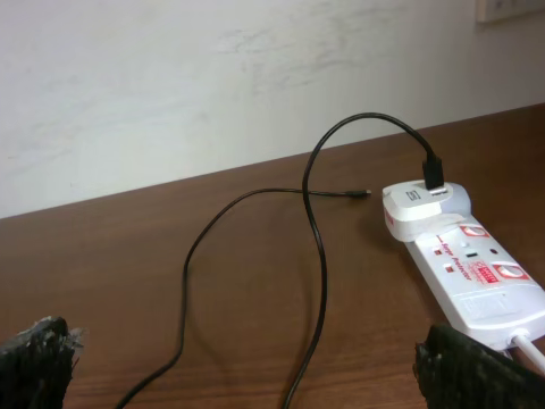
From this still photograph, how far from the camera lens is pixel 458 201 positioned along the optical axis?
0.337 m

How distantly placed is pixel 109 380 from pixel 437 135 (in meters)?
0.546

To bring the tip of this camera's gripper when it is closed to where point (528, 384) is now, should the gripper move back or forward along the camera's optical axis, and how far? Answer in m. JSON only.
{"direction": "back", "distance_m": 0.029}

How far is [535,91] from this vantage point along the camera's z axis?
601 millimetres

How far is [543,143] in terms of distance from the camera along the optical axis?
50.1cm

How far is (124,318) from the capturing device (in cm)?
36.4

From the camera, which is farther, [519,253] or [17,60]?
[17,60]

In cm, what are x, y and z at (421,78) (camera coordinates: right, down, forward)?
(23.0, -19.4, 58.1)

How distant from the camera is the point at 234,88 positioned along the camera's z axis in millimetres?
569

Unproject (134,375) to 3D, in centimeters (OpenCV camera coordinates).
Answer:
(-11.6, 14.4, 30.2)

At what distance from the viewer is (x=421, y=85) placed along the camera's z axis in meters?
0.586

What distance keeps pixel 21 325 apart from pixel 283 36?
1.645ft

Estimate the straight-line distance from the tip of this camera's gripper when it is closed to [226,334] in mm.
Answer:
245

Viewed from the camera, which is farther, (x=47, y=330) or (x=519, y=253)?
(x=519, y=253)

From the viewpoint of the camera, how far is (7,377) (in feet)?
0.222

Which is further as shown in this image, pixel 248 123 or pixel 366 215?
pixel 248 123

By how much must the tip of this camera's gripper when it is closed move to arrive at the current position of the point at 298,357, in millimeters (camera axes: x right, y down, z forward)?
(26, 85, 196)

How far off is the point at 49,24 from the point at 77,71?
70mm

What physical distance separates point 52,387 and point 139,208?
520mm

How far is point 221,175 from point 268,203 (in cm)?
14.8

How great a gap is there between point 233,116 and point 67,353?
0.532 meters

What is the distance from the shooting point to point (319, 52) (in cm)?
55.3

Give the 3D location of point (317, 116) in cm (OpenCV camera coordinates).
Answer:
(7.1, -14.2, 60.0)

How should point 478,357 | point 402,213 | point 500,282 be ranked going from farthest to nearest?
1. point 402,213
2. point 500,282
3. point 478,357

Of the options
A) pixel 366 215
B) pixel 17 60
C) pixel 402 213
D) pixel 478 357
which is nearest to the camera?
pixel 478 357

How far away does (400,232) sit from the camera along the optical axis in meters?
0.345

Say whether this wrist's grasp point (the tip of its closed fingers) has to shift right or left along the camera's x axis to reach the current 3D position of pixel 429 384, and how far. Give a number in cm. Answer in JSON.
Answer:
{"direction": "right", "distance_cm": 4.6}
